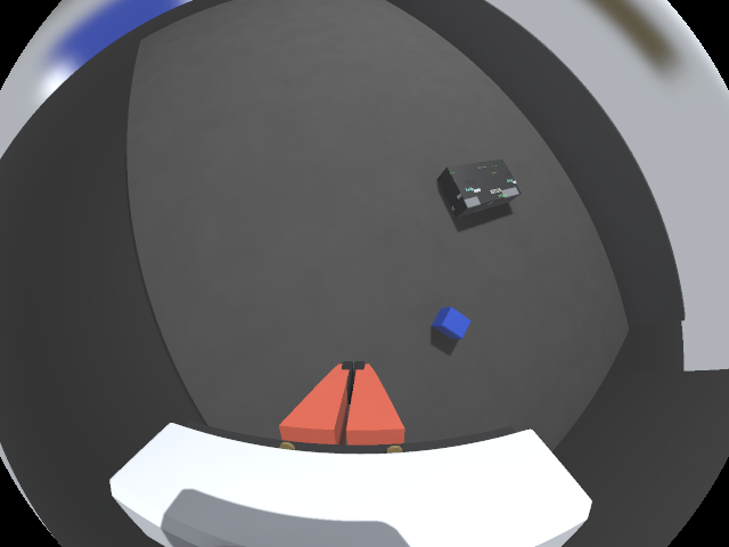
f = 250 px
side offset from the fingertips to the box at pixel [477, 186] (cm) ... 16.2 to the right
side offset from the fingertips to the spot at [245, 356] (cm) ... 13.3 to the left
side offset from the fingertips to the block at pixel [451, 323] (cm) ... 10.5 to the right
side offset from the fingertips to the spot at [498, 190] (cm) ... 20.0 to the right
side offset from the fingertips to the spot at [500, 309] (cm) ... 19.9 to the right
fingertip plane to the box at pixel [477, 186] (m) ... 0.188
